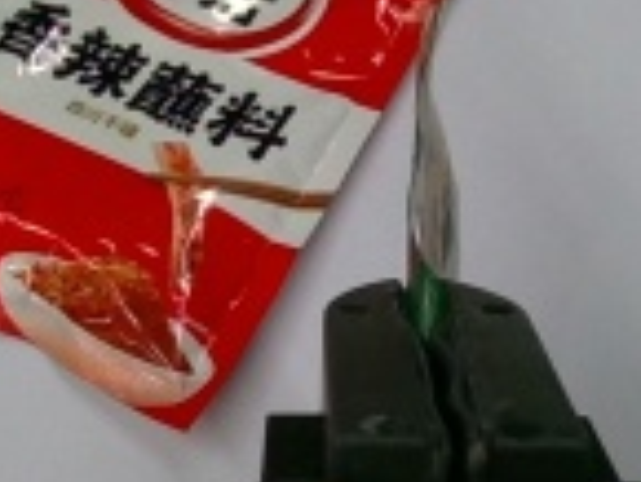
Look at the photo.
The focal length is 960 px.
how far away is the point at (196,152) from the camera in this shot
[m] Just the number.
0.307
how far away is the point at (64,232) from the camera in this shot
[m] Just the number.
0.289
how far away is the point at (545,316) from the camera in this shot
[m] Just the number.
0.296
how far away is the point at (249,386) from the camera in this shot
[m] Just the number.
0.286
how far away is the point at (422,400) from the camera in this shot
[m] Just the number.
0.083
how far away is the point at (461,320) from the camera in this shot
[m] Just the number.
0.100
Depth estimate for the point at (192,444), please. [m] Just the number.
0.279
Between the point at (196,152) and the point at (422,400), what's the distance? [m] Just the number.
0.232
